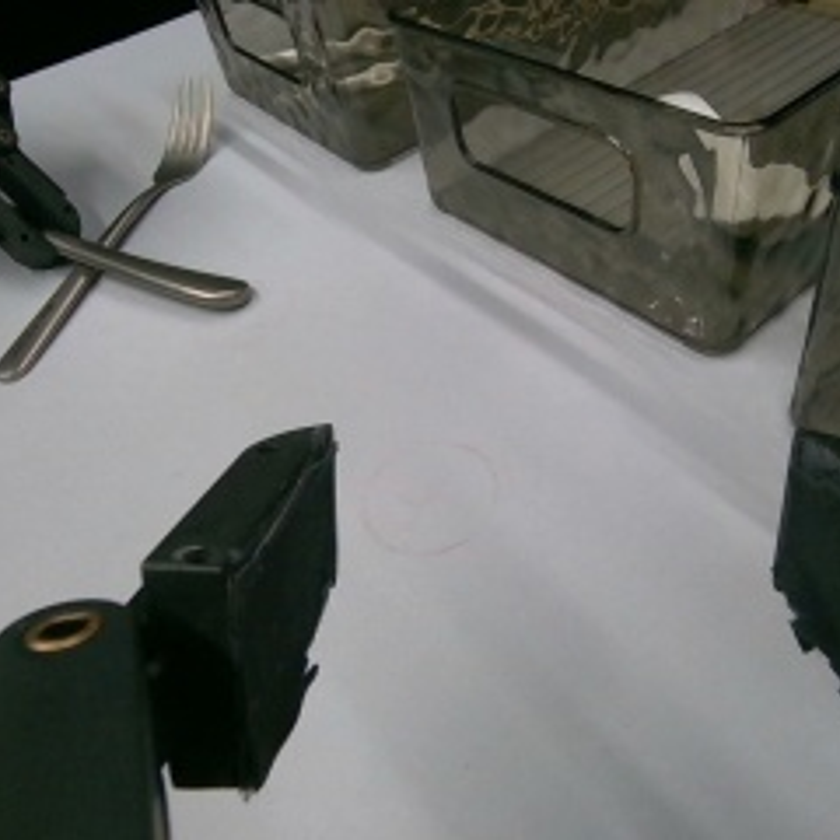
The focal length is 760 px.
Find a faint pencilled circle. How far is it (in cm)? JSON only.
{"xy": [435, 488], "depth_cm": 21.9}
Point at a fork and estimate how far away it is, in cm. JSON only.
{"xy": [187, 145], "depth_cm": 38.4}
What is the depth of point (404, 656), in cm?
18.6
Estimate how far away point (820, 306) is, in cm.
18.3
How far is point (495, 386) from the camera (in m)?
0.243
